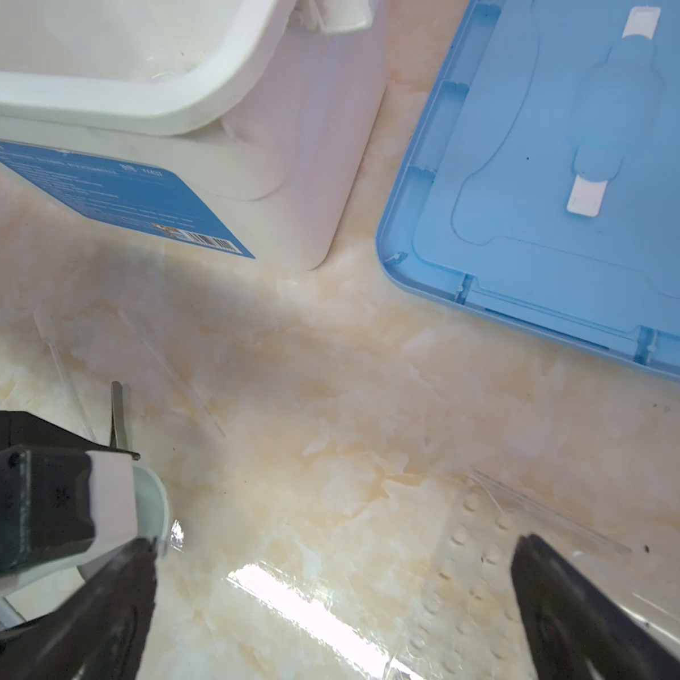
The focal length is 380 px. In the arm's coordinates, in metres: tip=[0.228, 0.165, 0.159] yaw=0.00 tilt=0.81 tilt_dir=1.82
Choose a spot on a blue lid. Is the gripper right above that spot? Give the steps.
Blue lid: pixel (628, 187)
Where the gripper would land: (393, 506)
Gap right in the picture ≈ 0.163 m
Gap up in the picture ≈ 0.181 m
Picture right, in the arm's axes = (cos(yaw), sin(yaw)) = (cos(0.00), sin(0.00)) = (1.000, 0.000)
Picture up, in the arm's axes = (-sin(yaw), cos(yaw)) = (0.000, 1.000)
Move = gap right × picture right + gap up × picture up = 0.163 × (1.000, 0.000) + 0.181 × (0.000, 1.000) = (0.163, 0.181) m
New position = tip + move = (0.228, 0.165) + (0.163, 0.181) = (0.391, 0.346) m
Length of the move = √(0.163² + 0.181²) = 0.244 m
Lined up (within 0.02 m)? 0.244 ≥ 0.02, so no
